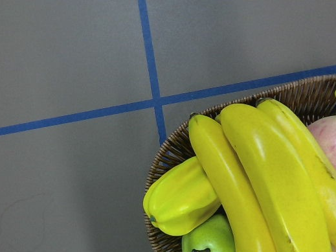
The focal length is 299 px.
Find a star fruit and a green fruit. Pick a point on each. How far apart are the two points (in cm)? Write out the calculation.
Star fruit: pixel (180, 197), depth ≈ 29.0 cm
Green fruit: pixel (209, 247), depth ≈ 28.8 cm
Difference across the image ≈ 5.6 cm
Depth difference = 29.0 - 28.8 = 0.2 cm
Total distance = sqrt(difference across the image^2 + depth difference^2) = sqrt(5.6^2 + 0.2^2) = 5.6 cm
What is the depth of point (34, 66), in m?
0.39
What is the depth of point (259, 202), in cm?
25.3
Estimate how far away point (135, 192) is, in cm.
37.7
